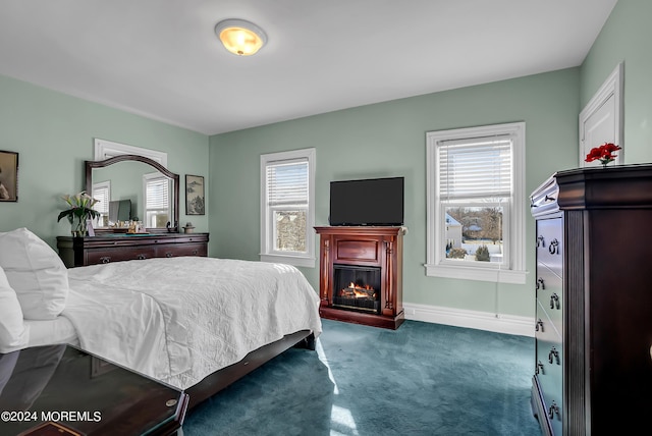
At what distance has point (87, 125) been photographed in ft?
13.5

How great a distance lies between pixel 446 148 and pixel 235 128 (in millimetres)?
3301

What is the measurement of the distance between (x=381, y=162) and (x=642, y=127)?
2.58 meters

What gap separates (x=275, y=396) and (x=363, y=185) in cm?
266

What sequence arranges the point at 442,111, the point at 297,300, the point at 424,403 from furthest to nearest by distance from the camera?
the point at 442,111, the point at 297,300, the point at 424,403

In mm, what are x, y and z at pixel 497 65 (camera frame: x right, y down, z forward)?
(1671, -1483, 3275)

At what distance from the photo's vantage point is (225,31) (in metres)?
2.57

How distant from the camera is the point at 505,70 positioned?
338cm

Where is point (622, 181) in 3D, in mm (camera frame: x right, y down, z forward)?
(939, -114, 1063)

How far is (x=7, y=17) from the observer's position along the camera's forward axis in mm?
2484

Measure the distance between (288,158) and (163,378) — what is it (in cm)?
365

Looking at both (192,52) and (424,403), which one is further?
(192,52)

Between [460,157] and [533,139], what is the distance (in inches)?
27.9

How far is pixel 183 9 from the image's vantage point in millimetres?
2398

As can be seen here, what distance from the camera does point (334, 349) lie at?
3.09m

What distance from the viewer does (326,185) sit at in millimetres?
4648

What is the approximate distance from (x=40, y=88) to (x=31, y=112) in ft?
0.97

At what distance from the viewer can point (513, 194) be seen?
11.5 feet

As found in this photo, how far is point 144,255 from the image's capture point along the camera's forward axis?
14.0 feet

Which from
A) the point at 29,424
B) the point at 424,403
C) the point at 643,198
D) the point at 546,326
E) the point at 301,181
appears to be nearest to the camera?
the point at 29,424

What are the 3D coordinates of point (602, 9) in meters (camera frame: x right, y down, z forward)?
(1.97, -1.49, 2.40)

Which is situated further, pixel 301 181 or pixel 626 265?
pixel 301 181

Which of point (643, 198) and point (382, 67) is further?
point (382, 67)
